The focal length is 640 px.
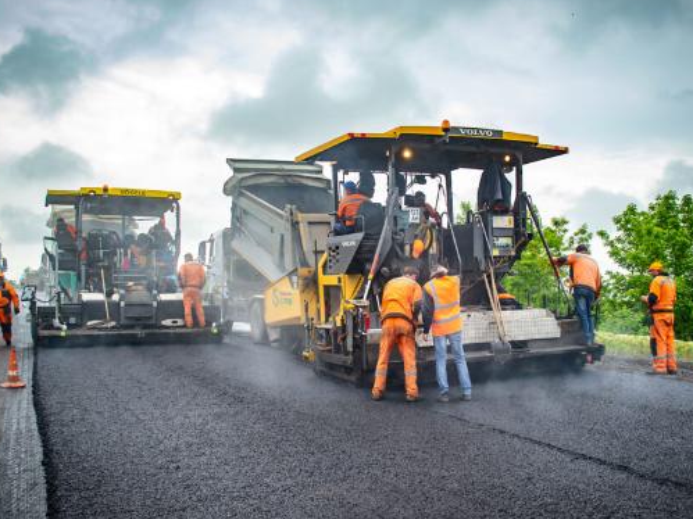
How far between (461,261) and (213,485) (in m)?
4.57

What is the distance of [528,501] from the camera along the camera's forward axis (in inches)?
136

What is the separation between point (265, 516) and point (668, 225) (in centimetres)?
3188

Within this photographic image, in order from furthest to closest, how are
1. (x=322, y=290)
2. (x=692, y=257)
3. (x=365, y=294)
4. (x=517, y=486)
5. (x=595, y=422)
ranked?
(x=692, y=257) > (x=322, y=290) > (x=365, y=294) > (x=595, y=422) > (x=517, y=486)

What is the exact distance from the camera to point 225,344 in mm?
11377

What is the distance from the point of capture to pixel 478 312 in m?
6.98

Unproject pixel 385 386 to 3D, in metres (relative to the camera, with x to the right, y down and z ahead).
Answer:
(0.40, 1.32, 6.65)

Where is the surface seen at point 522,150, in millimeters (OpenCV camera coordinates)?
(2095, -1295, 7567)

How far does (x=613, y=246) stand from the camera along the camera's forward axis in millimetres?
30153

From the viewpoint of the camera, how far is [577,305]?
7.86m

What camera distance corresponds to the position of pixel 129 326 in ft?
36.3

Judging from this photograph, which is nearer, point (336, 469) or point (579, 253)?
point (336, 469)

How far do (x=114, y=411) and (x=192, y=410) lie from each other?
69cm

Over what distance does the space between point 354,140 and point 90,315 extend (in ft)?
21.2

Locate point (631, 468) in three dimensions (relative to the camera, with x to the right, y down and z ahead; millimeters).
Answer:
(1776, 1303, 3992)

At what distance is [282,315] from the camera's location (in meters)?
9.69

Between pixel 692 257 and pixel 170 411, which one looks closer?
pixel 170 411

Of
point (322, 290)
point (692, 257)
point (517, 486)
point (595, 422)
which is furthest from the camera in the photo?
point (692, 257)

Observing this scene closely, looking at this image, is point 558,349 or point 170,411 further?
point 558,349

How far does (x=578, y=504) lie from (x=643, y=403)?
2991 millimetres

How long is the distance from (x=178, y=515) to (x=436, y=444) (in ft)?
6.63

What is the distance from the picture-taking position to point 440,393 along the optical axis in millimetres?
6325

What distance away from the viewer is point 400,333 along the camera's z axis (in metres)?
6.30
